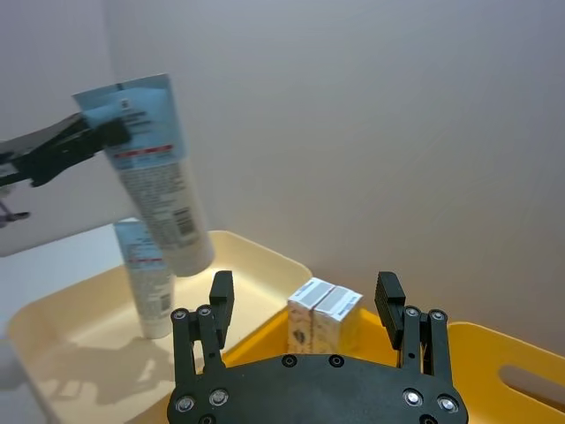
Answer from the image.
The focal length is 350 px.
The surface at (296, 379) has a depth from the camera of 4.5 inches.
The z-distance from the camera to the surface at (465, 71) is 12.9 inches.
From the look of it, the surface at (347, 146) is 17.1 inches from the camera.
